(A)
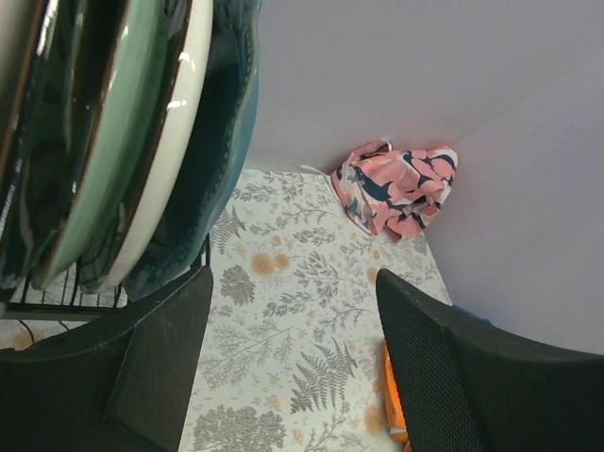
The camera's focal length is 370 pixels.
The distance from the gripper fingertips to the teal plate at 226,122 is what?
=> My estimate: 6.8 cm.
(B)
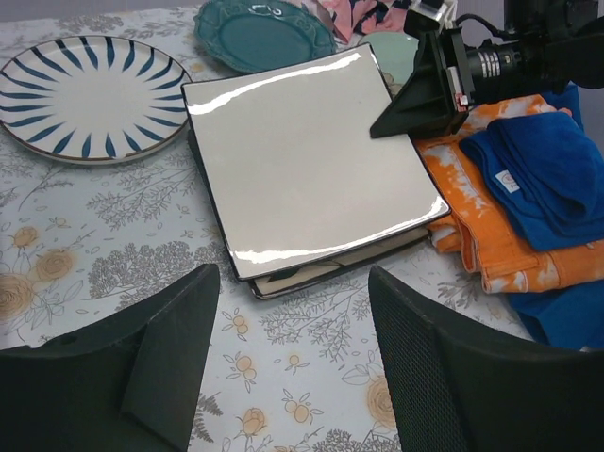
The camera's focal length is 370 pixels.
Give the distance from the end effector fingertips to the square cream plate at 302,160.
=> About 23.2 cm straight-line.
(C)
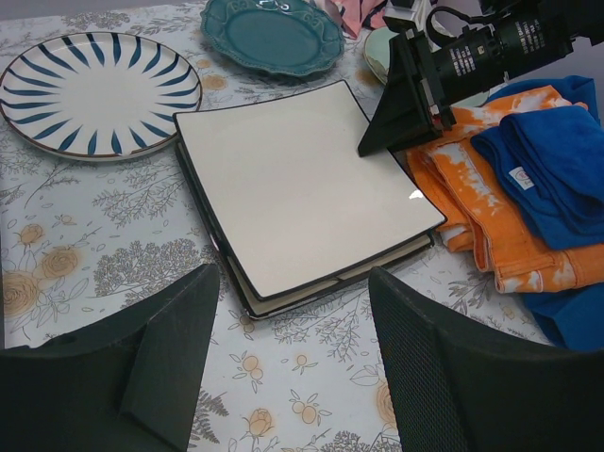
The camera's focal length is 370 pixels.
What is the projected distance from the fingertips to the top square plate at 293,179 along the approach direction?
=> 19.6 cm in the pointing direction.
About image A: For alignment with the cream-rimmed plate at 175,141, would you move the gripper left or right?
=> I'm going with left.
